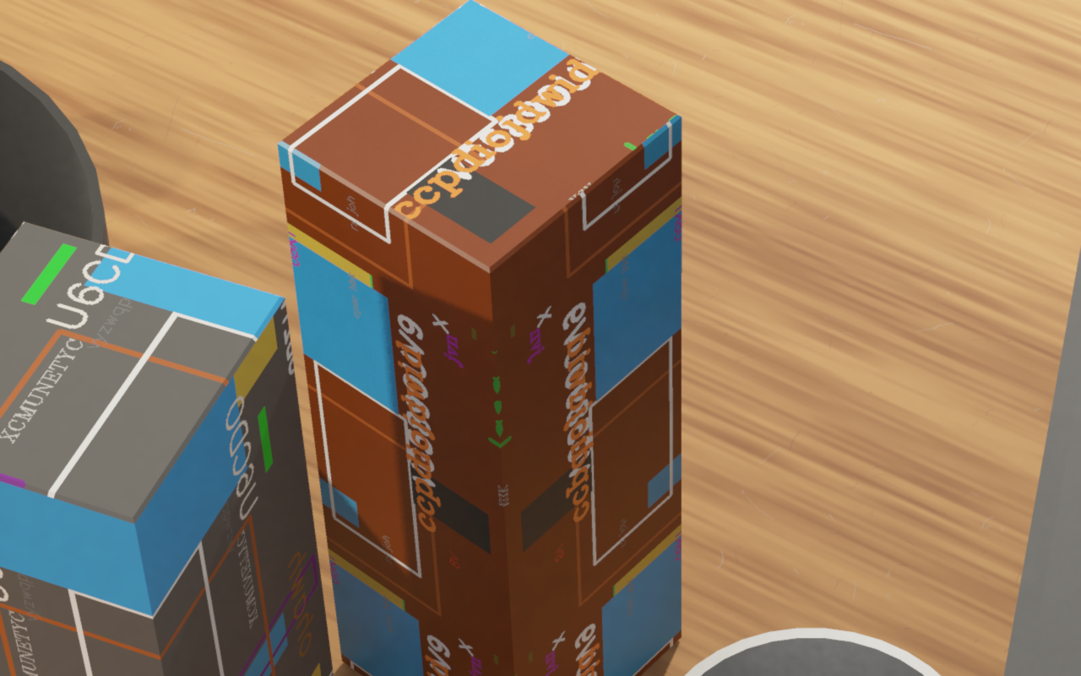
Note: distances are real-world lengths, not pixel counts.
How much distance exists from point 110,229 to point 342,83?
98 millimetres

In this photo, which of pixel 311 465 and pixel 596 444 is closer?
pixel 596 444

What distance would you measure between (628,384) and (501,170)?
0.082m

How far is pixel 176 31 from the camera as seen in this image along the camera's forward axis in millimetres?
1079

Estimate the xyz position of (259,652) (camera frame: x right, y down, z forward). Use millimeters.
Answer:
(-67, 75, 750)

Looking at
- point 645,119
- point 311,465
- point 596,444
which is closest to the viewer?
point 645,119

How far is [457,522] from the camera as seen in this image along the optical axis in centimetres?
79.3

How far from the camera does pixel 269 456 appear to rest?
2.368 feet

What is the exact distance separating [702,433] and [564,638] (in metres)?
0.129

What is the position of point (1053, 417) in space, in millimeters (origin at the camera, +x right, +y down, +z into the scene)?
(89, 14, 548)

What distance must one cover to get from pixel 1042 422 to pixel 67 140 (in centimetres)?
29.9

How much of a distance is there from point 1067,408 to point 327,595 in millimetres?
393

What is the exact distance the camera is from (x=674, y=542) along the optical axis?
857 mm

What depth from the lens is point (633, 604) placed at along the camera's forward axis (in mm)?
856

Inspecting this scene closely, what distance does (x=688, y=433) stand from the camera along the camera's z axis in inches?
37.20

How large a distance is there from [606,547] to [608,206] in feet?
0.398

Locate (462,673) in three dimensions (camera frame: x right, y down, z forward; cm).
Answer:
(-2.1, 8.9, 84.1)

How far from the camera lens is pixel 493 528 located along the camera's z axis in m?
0.782

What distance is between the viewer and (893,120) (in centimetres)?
103.7

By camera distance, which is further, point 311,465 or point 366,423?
point 311,465

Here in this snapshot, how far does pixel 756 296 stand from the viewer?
983mm

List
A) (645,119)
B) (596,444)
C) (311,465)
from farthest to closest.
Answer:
(311,465), (596,444), (645,119)
